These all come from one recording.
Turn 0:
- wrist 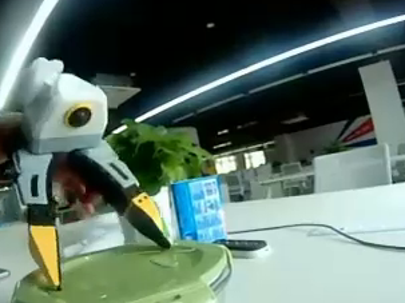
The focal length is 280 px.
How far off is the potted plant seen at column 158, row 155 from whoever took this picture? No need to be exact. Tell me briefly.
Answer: Close to 0.7 m.
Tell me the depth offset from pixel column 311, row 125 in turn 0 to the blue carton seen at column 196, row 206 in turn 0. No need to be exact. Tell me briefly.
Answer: Something like -5.0 m.
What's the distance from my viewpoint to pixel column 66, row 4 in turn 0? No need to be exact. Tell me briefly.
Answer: Looks like 2.3 m.
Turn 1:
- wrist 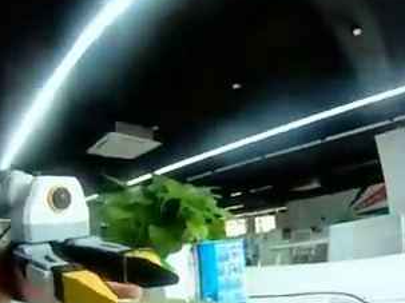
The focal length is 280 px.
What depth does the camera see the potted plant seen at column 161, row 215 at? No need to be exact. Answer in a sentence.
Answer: That's 0.6 m.
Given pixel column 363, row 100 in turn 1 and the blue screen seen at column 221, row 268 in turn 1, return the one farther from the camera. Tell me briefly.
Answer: Pixel column 363, row 100 in turn 1.
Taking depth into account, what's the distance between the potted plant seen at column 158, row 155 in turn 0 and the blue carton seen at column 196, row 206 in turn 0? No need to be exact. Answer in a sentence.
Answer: The distance is about 0.2 m.
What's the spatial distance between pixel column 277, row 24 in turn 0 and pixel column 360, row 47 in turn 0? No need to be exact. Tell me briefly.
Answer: 1.7 m or so.
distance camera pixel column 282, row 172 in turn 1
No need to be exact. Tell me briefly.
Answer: Approximately 5.7 m.
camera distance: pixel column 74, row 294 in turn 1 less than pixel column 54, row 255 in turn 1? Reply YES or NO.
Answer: YES.
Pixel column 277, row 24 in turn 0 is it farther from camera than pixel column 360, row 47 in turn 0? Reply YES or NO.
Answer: NO.
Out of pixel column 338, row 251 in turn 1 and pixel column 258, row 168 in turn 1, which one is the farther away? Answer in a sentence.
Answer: I think pixel column 258, row 168 in turn 1.
